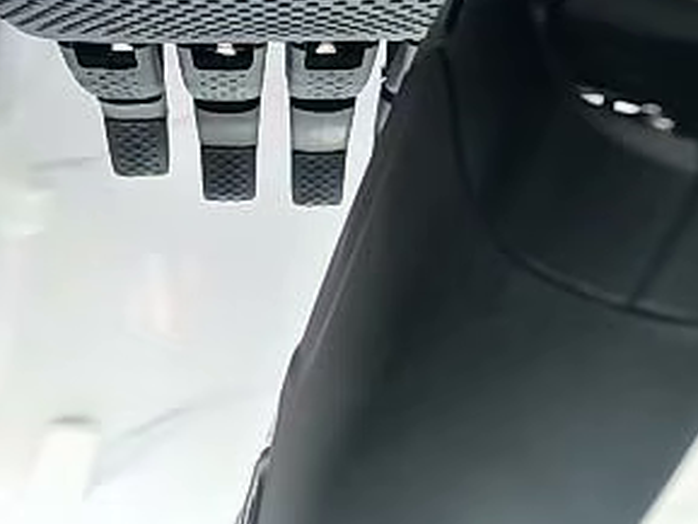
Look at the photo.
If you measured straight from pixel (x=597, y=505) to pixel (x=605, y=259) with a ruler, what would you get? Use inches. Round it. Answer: About 1 inch.
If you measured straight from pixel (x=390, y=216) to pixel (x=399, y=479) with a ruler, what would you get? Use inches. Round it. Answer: About 1 inch.
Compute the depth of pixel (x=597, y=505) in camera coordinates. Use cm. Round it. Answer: Somewhere near 8 centimetres.
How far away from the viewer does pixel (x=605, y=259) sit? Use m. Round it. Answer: 0.06 metres or so.
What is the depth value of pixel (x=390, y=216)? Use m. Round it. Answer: It's about 0.07 metres away.
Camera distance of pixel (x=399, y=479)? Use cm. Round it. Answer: Around 8 centimetres.
